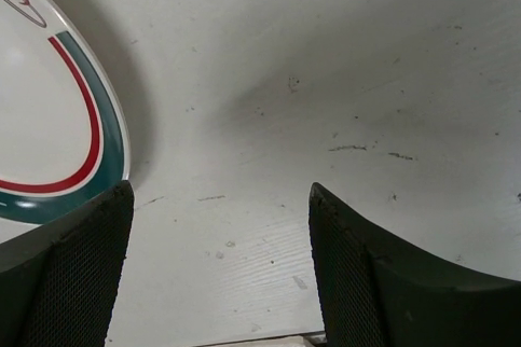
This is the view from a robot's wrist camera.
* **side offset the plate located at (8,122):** left 11.4 cm
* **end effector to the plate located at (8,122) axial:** 6.5 cm
